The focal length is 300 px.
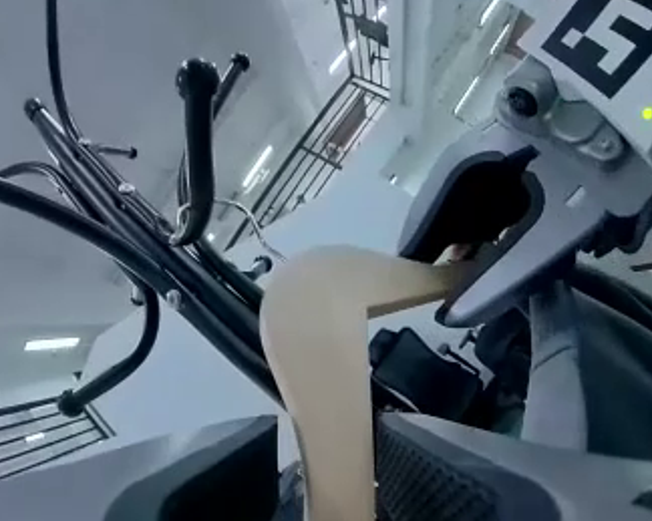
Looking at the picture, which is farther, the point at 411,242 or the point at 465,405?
the point at 465,405

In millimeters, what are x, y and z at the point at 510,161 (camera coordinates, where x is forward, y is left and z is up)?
(145, -99, 54)

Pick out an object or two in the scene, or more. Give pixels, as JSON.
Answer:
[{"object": "hanger", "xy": [333, 381]}]

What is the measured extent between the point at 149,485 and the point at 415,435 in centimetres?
6.6

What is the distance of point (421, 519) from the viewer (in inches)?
2.71

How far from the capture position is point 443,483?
5.9cm

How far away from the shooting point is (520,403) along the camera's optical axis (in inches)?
67.39

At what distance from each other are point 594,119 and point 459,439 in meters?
0.143

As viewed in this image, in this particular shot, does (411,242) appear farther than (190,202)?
Yes

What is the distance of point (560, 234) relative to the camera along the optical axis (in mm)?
118

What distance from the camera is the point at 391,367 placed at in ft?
7.111

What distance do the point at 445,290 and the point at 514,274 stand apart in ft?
0.129

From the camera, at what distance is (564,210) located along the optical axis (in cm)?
11.8

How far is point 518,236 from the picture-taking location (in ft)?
0.434

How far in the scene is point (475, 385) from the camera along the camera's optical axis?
5.949ft

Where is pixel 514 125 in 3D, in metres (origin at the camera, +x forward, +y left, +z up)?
(0.141, -0.101, 0.073)

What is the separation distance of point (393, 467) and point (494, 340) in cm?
169.5

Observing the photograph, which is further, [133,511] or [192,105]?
[192,105]
